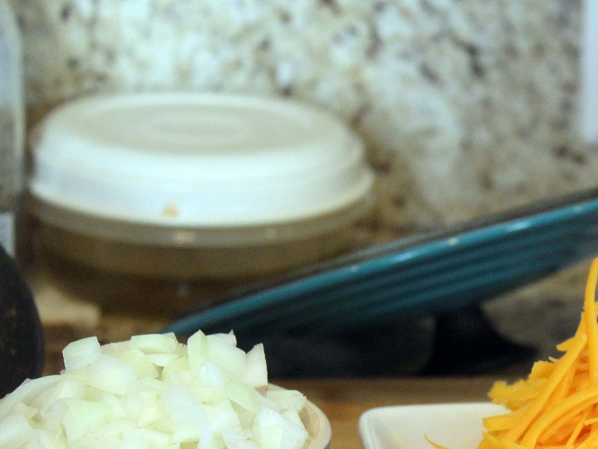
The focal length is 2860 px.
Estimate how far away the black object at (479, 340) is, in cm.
96.7
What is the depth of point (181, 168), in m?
0.940
